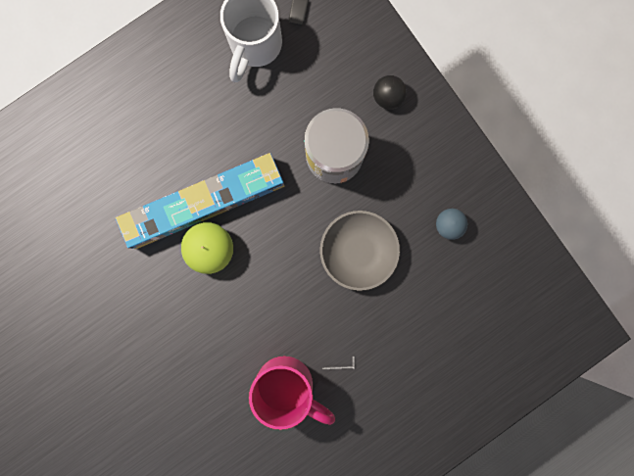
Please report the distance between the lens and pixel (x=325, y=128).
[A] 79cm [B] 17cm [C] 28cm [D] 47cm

A

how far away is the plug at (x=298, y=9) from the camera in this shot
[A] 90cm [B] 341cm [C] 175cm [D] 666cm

A

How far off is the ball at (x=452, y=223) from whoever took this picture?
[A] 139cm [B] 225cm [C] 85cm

C

